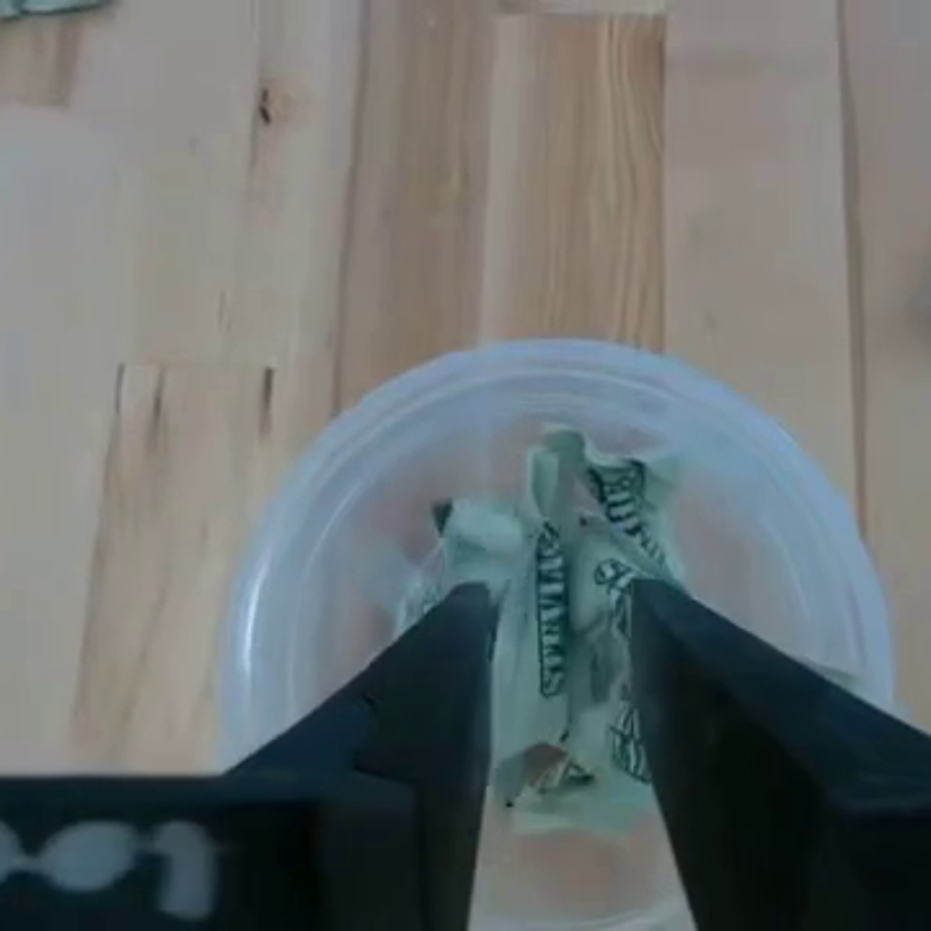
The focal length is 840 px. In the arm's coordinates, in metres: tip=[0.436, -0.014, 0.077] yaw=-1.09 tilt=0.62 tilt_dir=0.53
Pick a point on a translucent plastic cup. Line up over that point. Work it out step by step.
Translucent plastic cup: pixel (430, 440)
Spot straight below the gripper: (556, 646)
Error right in the image ≈ -0.023 m
Error up in the image ≈ 0.037 m
Image right, in the arm's axes = (cos(yaw), sin(yaw)) = (cos(-1.09), sin(-1.09)) = (0.462, -0.887)
Image up, in the arm's axes = (-sin(yaw), cos(yaw)) = (0.887, 0.462)
Move = error right · image right + error up · image up = -0.023 · (0.462, -0.887) + 0.037 · (0.887, 0.462) = (0.022, 0.037) m
Target = tip + move = (0.436, -0.014) + (0.022, 0.037) = (0.458, 0.023) m
Distance to move = √(0.022² + 0.037²) = 0.043 m
Lined up to begin with (within 0.02 m)? 0.043 ≥ 0.02, so no
